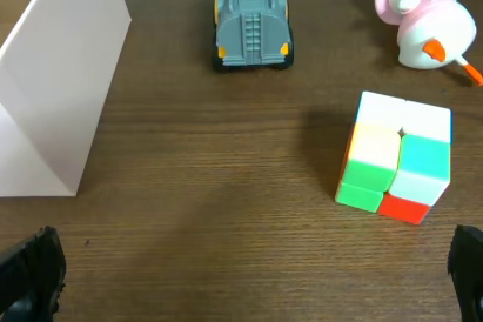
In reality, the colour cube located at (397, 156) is five centimetres wide.
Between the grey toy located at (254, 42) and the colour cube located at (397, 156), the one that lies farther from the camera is the grey toy.
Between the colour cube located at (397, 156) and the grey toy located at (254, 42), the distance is twelve centimetres.
